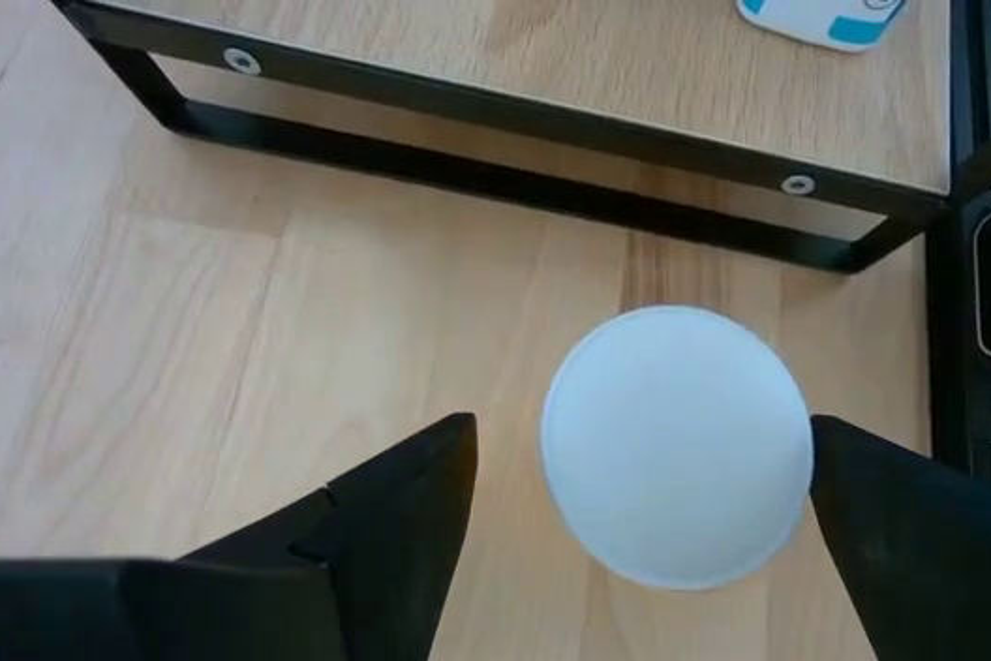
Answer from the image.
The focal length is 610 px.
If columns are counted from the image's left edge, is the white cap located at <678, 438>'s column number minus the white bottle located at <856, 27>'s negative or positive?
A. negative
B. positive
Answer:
A
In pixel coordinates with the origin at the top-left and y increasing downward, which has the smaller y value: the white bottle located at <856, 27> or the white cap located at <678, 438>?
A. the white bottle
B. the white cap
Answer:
A
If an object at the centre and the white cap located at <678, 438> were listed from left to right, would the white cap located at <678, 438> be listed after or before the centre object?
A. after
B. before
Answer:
A
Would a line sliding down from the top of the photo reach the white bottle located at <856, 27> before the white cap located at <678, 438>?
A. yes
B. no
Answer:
A
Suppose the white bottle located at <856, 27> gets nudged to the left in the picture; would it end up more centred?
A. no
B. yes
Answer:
B
